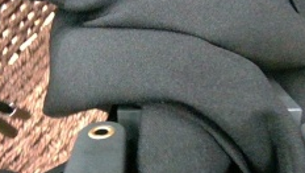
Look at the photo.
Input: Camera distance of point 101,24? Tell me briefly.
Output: The depth is 3.4 in.
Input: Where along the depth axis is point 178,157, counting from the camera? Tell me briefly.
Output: Depth: 2.8 in.
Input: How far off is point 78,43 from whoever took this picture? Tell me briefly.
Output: Maybe 3.5 in.
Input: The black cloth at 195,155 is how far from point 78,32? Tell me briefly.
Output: They're about 2.0 in apart.
